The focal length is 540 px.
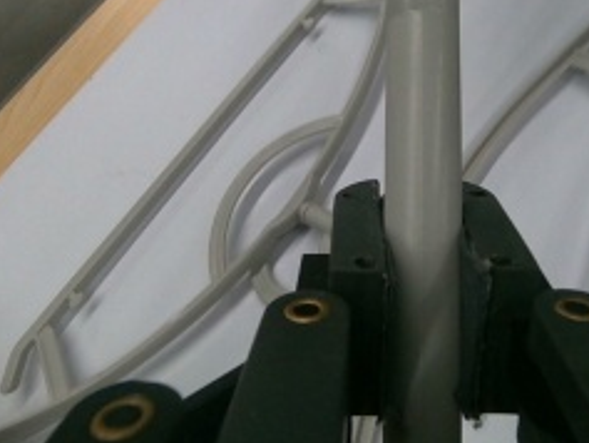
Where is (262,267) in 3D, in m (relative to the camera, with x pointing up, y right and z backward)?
(-0.025, -0.017, -0.299)

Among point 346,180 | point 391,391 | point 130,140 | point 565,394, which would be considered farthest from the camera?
point 130,140

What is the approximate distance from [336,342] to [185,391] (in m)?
0.240

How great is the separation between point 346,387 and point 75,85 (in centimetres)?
46.0

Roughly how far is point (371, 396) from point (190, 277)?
0.247 m

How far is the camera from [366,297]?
78mm

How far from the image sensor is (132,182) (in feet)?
1.201

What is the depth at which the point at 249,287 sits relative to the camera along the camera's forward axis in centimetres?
30.1

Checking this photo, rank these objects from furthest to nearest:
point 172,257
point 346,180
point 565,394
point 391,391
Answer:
point 172,257, point 346,180, point 391,391, point 565,394

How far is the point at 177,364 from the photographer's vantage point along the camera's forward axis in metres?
0.297

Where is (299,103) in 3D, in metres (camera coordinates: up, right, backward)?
(0.076, 0.004, -0.345)

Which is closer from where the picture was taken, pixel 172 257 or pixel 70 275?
pixel 172 257

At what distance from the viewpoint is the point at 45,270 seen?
360 mm

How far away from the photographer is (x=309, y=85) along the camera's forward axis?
0.348 metres

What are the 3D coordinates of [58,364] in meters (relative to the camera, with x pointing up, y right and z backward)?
(-0.079, -0.130, -0.318)

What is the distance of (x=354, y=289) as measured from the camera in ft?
0.256

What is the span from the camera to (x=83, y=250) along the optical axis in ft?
1.169

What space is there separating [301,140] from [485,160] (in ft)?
0.353

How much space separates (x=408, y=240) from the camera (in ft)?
0.286

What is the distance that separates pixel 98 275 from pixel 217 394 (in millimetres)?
292

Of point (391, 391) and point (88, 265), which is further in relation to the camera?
point (88, 265)

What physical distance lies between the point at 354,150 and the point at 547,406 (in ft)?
0.839

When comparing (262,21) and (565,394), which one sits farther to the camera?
(262,21)
